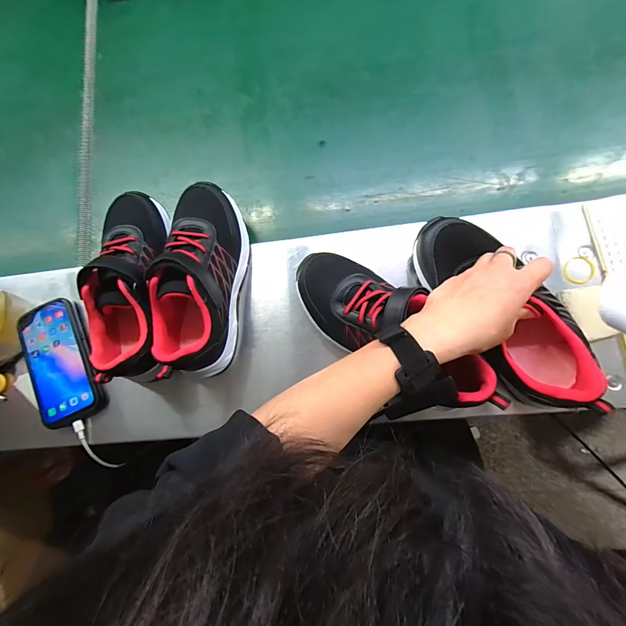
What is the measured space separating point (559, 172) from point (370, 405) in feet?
1.359

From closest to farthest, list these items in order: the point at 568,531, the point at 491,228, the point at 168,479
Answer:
the point at 168,479 < the point at 491,228 < the point at 568,531

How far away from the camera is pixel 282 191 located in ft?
1.526

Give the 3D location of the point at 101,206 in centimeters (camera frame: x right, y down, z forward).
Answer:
(-31.4, -15.9, 48.1)

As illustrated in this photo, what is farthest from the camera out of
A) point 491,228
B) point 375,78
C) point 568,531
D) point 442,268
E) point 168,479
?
point 568,531

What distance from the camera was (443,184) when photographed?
43.7 centimetres

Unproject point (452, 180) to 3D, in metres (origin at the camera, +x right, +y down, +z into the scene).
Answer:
(0.189, -0.179, 0.436)

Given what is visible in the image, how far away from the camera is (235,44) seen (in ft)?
1.661

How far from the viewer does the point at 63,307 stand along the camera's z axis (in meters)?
0.449

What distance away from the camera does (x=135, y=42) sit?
0.519 metres

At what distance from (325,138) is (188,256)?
0.887ft

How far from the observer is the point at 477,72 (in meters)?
0.454

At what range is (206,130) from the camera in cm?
49.0

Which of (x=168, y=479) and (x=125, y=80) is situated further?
(x=125, y=80)

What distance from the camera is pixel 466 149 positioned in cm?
44.1

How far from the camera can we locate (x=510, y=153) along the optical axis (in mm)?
435

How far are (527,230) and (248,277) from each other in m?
0.364

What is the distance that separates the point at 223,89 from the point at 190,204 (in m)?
0.227

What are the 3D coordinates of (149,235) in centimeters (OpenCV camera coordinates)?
(-20.4, -9.6, 40.3)

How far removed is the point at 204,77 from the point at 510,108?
44.9 centimetres

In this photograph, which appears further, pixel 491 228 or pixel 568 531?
pixel 568 531

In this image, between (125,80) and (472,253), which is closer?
(472,253)

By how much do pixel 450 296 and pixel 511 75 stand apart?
14.99 inches
